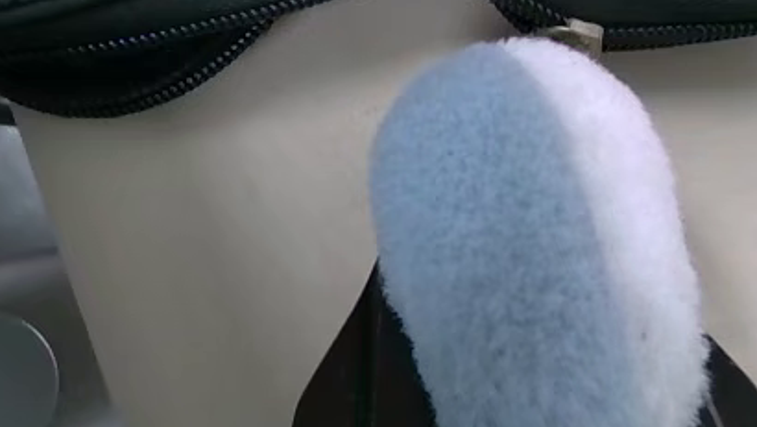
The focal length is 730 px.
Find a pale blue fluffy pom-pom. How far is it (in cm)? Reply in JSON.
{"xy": [545, 331], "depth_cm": 6.0}
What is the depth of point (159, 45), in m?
0.128
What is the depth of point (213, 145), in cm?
13.3
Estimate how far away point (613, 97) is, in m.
0.074
